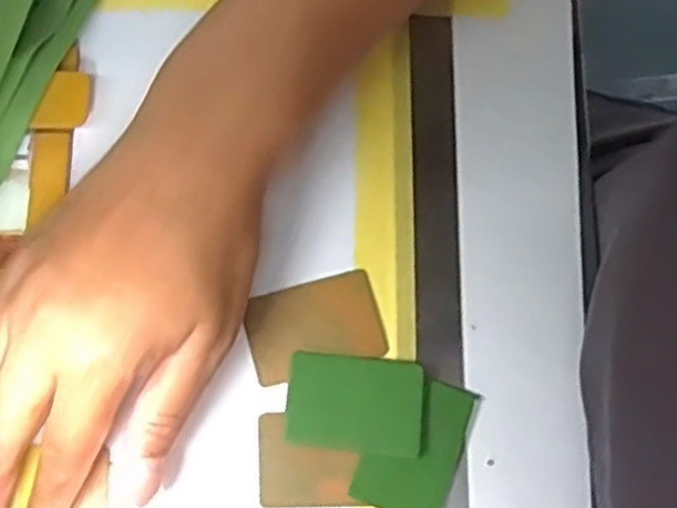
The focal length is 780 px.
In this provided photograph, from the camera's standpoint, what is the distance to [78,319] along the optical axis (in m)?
0.251

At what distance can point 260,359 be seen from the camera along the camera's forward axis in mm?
311

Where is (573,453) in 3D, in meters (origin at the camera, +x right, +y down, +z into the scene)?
(0.089, 0.076, 0.312)

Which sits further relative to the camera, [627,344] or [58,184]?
[58,184]

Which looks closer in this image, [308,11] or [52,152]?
[308,11]

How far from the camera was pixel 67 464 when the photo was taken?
266 mm

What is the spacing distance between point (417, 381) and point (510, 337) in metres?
0.042

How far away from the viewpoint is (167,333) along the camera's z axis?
0.259m

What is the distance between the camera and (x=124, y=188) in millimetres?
266

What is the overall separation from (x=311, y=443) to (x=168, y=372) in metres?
0.065

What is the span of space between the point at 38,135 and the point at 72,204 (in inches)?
2.55

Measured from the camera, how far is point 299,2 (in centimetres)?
27.0

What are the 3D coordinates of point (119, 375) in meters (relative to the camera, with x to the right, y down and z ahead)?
(-0.072, 0.040, 0.253)

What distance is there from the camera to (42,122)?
317 millimetres

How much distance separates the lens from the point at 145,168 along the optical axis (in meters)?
0.267

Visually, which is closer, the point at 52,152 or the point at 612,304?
the point at 612,304

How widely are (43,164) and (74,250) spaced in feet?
0.249

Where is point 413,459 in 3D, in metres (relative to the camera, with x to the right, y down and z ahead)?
(0.028, 0.077, 0.304)

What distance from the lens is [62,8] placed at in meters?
0.328

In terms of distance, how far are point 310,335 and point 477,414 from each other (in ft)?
0.232

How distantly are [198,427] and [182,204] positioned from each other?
9.6 centimetres
